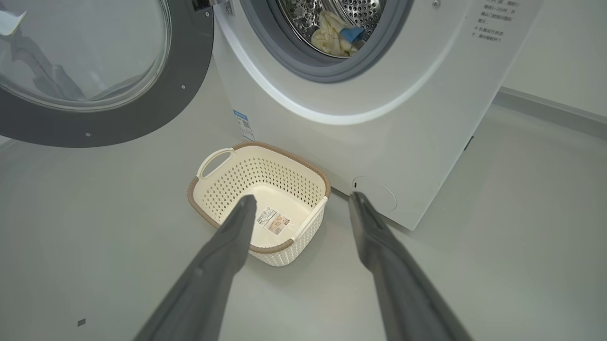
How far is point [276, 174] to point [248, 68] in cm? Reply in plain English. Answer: Around 26.5 centimeters.
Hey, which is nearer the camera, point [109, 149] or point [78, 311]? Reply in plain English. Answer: Point [78, 311] is nearer.
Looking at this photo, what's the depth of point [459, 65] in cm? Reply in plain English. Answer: It's roughly 25.8 centimeters from the lens.
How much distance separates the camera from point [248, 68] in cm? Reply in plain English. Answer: Its depth is about 52.6 centimeters.
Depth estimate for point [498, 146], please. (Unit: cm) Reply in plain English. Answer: It's about 70.2 centimeters away.
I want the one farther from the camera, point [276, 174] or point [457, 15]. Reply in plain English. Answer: Point [276, 174] is deeper.
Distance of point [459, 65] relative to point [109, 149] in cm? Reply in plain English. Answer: 107.7 centimeters or so.
